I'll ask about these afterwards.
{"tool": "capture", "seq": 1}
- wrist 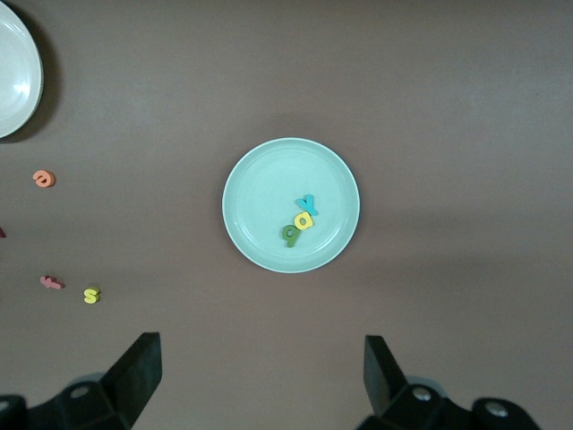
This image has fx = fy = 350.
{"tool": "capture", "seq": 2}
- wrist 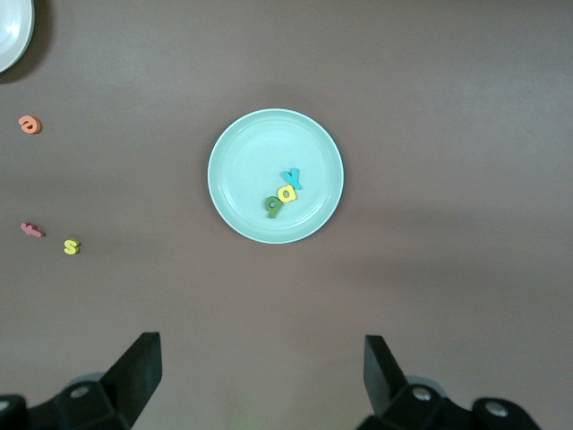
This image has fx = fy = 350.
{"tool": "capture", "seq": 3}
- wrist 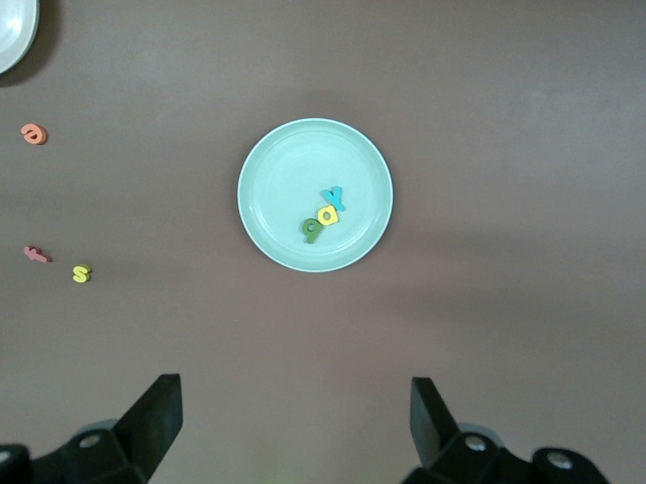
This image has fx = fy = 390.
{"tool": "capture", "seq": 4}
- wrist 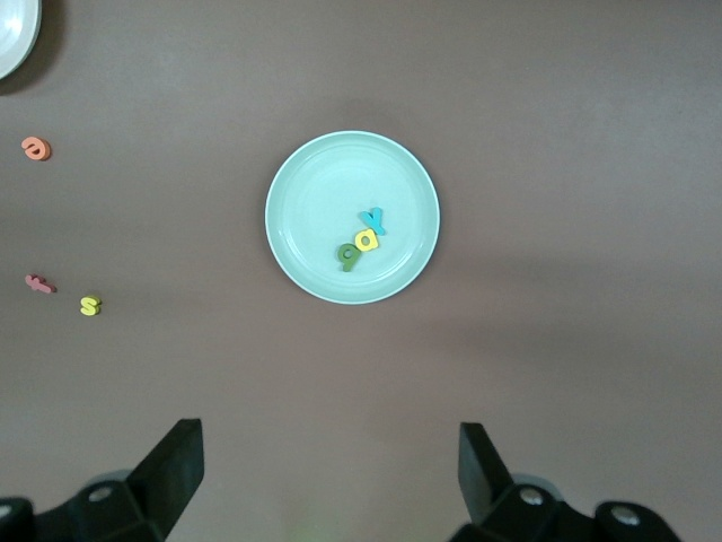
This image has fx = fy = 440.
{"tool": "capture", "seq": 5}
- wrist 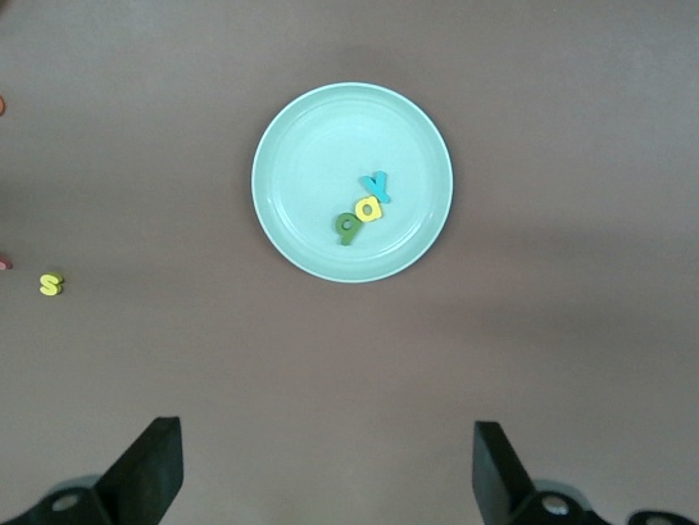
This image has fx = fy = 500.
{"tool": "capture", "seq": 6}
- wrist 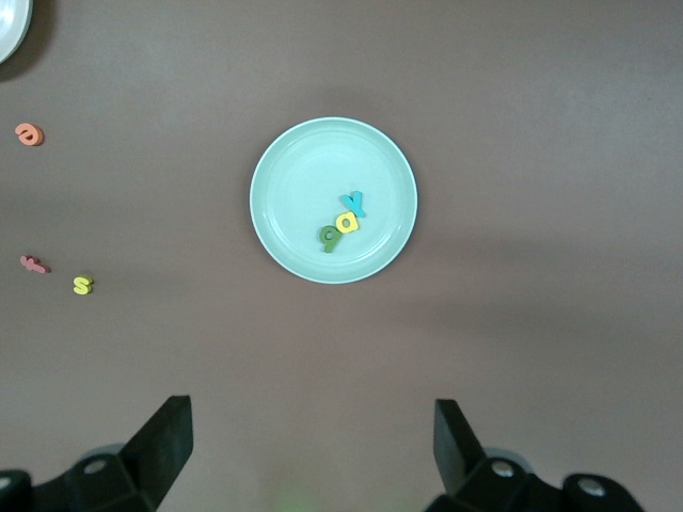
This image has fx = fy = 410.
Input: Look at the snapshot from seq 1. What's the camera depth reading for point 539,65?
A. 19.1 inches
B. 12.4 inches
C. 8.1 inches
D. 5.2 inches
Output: A.
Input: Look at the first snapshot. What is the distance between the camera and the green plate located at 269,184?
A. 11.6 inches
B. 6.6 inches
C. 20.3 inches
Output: C.
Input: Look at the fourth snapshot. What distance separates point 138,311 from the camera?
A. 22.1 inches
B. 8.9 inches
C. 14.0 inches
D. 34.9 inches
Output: A.
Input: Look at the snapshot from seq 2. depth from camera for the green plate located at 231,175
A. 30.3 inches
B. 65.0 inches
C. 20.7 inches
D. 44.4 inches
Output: C.
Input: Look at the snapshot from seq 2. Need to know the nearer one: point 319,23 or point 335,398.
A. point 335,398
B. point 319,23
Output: B.
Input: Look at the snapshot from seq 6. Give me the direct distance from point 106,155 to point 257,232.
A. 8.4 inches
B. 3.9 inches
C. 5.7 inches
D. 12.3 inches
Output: A.
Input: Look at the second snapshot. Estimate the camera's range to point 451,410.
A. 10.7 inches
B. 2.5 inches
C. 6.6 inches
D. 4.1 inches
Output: D.
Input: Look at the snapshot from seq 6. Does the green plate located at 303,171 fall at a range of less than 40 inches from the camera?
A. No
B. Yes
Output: B.
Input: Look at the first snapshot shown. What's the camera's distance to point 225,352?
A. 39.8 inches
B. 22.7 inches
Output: B.
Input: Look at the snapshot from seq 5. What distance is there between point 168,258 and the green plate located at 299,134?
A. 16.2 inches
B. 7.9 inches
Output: B.
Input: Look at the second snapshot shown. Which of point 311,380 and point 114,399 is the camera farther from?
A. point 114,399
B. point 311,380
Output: B.
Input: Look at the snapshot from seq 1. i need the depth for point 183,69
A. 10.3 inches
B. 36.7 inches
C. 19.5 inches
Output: C.
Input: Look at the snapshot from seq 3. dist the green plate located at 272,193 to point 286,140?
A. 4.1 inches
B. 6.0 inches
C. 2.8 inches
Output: C.
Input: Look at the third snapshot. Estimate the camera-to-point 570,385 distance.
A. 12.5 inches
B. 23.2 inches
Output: B.
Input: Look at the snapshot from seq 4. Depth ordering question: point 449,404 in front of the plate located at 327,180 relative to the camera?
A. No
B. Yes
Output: A.
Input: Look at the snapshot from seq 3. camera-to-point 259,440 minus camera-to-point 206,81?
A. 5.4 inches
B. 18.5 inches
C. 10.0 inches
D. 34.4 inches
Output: A.
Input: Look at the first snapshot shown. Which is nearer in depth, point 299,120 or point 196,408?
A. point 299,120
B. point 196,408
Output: A.
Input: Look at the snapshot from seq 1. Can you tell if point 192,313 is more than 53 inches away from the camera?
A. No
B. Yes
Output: A.
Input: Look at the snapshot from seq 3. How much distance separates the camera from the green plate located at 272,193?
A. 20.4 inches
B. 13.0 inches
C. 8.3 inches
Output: A.
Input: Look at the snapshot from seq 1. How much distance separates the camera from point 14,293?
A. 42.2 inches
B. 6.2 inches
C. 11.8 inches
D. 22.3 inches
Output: D.
